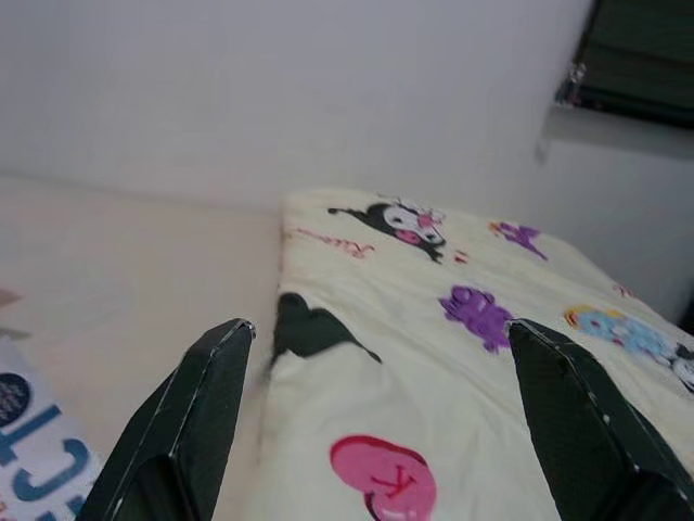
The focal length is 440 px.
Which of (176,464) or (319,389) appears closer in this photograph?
(176,464)

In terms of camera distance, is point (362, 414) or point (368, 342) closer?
point (362, 414)

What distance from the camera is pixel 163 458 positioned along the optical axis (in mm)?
67

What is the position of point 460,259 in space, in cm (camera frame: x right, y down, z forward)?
(17.9, 0.2, 73.8)

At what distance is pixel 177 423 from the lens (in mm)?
72

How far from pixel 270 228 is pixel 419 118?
0.371 m

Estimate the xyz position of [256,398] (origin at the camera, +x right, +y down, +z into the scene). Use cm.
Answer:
(-8.8, 12.9, 40.4)

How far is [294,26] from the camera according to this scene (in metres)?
0.816

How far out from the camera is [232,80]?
2.726 feet

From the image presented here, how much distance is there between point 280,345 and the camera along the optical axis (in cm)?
43.9

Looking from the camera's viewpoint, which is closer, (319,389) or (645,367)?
(319,389)

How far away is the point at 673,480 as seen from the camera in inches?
2.49

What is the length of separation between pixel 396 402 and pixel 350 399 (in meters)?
0.039

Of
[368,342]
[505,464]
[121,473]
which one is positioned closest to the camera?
[121,473]

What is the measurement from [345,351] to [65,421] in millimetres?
225

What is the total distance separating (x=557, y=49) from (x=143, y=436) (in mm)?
1032

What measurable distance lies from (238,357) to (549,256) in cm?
83.1

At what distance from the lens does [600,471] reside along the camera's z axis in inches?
2.84

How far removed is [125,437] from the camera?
0.234ft

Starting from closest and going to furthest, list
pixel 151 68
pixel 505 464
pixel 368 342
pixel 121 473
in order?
pixel 121 473, pixel 505 464, pixel 368 342, pixel 151 68

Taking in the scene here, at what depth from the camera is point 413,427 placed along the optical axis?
1.120ft

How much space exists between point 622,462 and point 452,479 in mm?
262

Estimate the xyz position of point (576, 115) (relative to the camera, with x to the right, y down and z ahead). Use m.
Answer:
(0.478, -0.306, 0.942)
